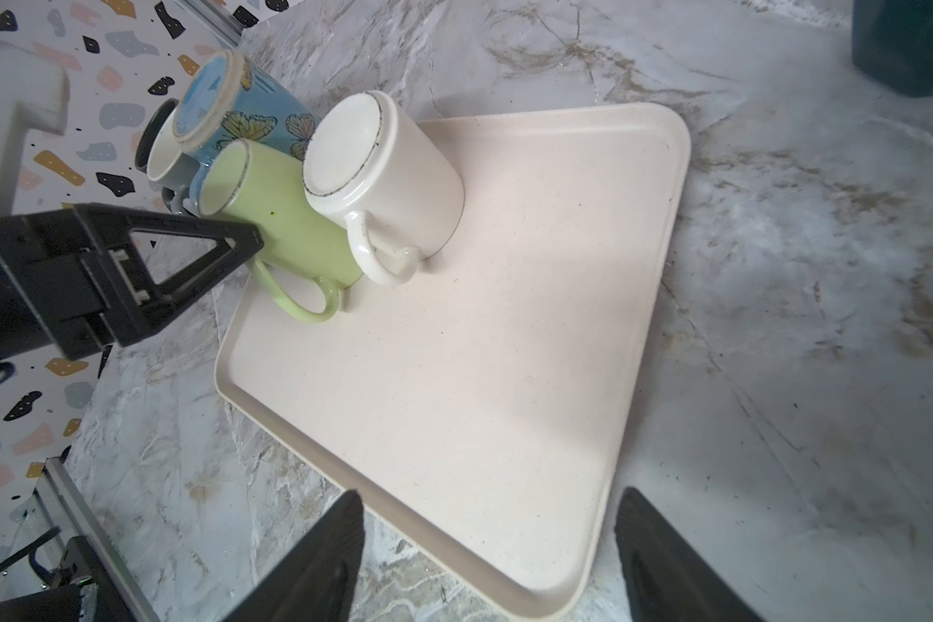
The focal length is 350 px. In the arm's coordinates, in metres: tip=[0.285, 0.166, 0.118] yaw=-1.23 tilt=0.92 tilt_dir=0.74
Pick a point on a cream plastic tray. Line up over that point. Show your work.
Cream plastic tray: pixel (454, 398)
Spot straight below the gripper: (582, 482)
Gap right in the picture ~ -0.079 m
Gap up in the picture ~ 0.043 m
Picture right, in the arm's axes = (cos(yaw), sin(yaw)) = (cos(-1.23), sin(-1.23)) = (0.334, -0.942)
Picture up, in the arm's axes = (-sin(yaw), cos(yaw)) = (0.942, 0.334)
Move = gap right * picture right + gap up * picture up = -0.079 * (0.334, -0.942) + 0.043 * (0.942, 0.334) = (0.014, 0.089) m
Target = tip + move = (0.285, 0.166) + (0.014, 0.089) = (0.299, 0.255) m
Distance to move = sqrt(0.014**2 + 0.089**2) = 0.090 m
Lined up to begin with (within 0.02 m)? 0.090 >= 0.02, so no
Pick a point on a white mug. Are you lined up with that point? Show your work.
White mug: pixel (381, 182)
Spot straight below the gripper: (582, 482)
Gap right in the picture ~ -0.084 m
Gap up in the picture ~ 0.149 m
Picture right, in the arm's axes = (cos(yaw), sin(yaw)) = (cos(-1.23), sin(-1.23)) = (0.334, -0.942)
Picture up, in the arm's axes = (-sin(yaw), cos(yaw)) = (0.942, 0.334)
Move = gap right * picture right + gap up * picture up = -0.084 * (0.334, -0.942) + 0.149 * (0.942, 0.334) = (0.112, 0.129) m
Target = tip + move = (0.285, 0.166) + (0.112, 0.129) = (0.397, 0.295) m
Distance to move = sqrt(0.112**2 + 0.129**2) = 0.171 m
Lined up (within 0.02 m)? 0.171 >= 0.02, so no
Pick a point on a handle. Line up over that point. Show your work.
Handle: pixel (409, 255)
Spot straight below the gripper: (582, 482)
Gap right in the picture ~ -0.102 m
Gap up in the picture ~ 0.133 m
Picture right, in the arm's axes = (cos(yaw), sin(yaw)) = (cos(-1.23), sin(-1.23)) = (0.334, -0.942)
Picture up, in the arm's axes = (-sin(yaw), cos(yaw)) = (0.942, 0.334)
Move = gap right * picture right + gap up * picture up = -0.102 * (0.334, -0.942) + 0.133 * (0.942, 0.334) = (0.091, 0.141) m
Target = tip + move = (0.285, 0.166) + (0.091, 0.141) = (0.376, 0.307) m
Distance to move = sqrt(0.091**2 + 0.141**2) = 0.168 m
Lined up to begin with (within 0.02 m)? 0.168 >= 0.02, so no
